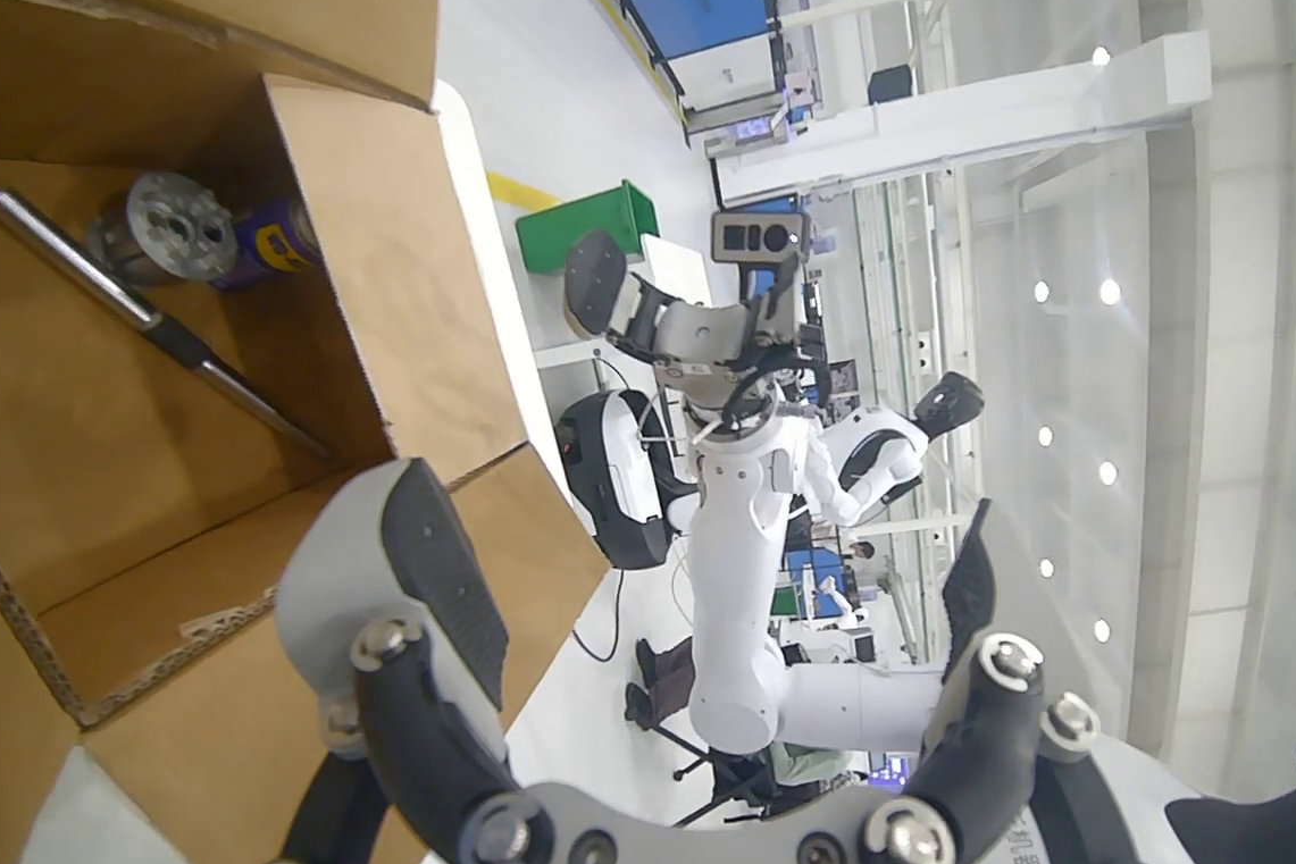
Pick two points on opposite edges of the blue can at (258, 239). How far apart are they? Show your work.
Real size ≈ 3.8 cm
Edges: (251, 211), (268, 277)
Apparent size = √((268 − 251)² + (277 − 211)²) = 68 px
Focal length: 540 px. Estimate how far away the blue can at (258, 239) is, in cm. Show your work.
Depth = focal length × real size / apparent size = 540 × 3.8 / 68 = 30.2 cm
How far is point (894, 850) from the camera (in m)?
0.054
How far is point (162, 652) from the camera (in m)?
0.184
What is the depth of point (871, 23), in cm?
500.2
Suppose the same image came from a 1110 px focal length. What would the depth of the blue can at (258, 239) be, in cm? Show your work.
Depth = focal length × real size / apparent size = 1110 × 3.8 / 68 = 62.0 cm
